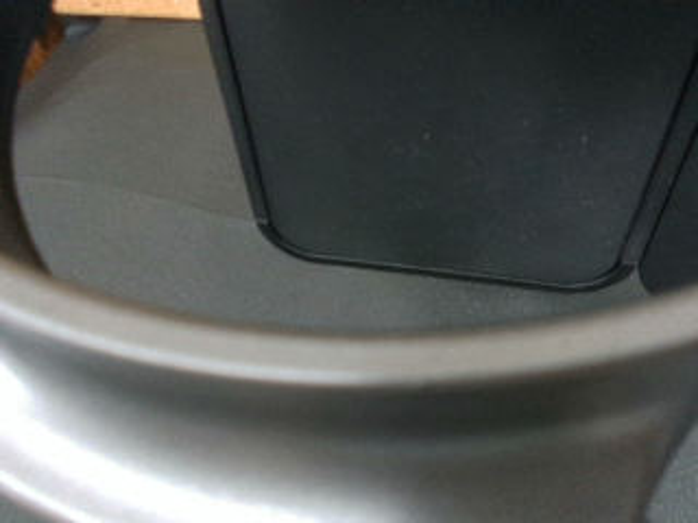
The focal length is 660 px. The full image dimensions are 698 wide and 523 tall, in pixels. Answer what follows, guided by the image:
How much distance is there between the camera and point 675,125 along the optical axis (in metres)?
0.16

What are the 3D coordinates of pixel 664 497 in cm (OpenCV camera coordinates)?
(11.9, 9.4, 26.4)

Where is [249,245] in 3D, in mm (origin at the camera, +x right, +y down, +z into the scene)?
(-62, -9, 375)

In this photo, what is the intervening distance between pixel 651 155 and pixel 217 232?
263 millimetres

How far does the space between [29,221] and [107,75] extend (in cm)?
15.0

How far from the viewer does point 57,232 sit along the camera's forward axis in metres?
0.38

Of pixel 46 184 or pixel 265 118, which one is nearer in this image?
pixel 265 118

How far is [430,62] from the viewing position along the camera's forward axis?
0.16 meters

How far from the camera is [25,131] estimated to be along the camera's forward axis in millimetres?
456

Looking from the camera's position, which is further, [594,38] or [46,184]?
[46,184]

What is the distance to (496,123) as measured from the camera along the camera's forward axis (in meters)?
0.17

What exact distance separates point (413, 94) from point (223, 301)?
0.685 feet

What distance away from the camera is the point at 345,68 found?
166mm

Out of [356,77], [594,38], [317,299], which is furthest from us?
[317,299]

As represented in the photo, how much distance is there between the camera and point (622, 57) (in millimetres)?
149

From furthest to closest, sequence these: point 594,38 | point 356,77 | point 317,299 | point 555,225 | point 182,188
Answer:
point 182,188
point 317,299
point 555,225
point 356,77
point 594,38

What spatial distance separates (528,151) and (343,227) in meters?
0.07

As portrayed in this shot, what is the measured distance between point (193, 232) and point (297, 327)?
0.09 metres

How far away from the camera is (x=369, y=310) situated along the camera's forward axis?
331 mm

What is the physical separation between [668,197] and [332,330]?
0.18 meters

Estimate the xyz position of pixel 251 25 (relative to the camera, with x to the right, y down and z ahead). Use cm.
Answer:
(-2.6, -5.7, 16.2)

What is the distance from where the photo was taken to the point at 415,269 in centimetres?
22.1

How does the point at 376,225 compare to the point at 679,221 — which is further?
the point at 376,225
